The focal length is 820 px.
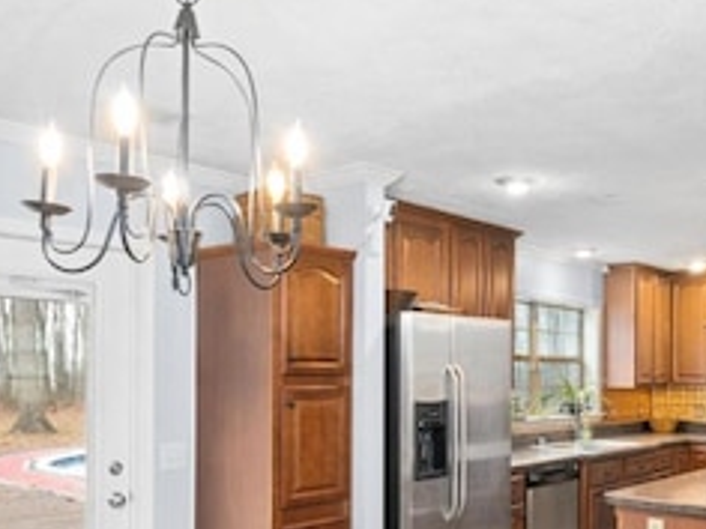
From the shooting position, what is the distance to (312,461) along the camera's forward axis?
377 cm

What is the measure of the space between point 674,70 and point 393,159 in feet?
4.92

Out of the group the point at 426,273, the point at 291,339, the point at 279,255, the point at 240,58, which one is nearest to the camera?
the point at 279,255

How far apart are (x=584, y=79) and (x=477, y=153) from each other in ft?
3.23

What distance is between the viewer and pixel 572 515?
5.23 metres

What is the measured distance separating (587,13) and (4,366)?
263 centimetres

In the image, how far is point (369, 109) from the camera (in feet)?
10.5

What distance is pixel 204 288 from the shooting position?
4079 millimetres

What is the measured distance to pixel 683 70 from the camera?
2643 millimetres

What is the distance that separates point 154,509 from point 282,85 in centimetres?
196

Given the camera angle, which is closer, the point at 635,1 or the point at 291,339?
the point at 635,1

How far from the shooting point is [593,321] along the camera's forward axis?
7.00 metres

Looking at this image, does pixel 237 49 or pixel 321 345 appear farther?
pixel 321 345

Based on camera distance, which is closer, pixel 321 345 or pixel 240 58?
pixel 240 58

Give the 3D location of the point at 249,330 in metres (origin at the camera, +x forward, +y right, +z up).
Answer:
(3.80, -0.43, -0.31)

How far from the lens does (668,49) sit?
8.19ft

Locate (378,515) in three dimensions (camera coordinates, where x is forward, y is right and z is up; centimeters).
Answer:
(399, 14, -126)

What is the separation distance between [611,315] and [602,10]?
4.99m

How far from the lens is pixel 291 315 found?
12.3 feet

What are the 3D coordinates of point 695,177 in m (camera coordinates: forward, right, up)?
(3.95, 1.71, 0.43)

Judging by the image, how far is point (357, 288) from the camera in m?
4.15

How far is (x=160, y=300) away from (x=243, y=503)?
1.00 meters

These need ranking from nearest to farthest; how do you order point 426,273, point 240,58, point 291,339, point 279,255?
1. point 279,255
2. point 240,58
3. point 291,339
4. point 426,273
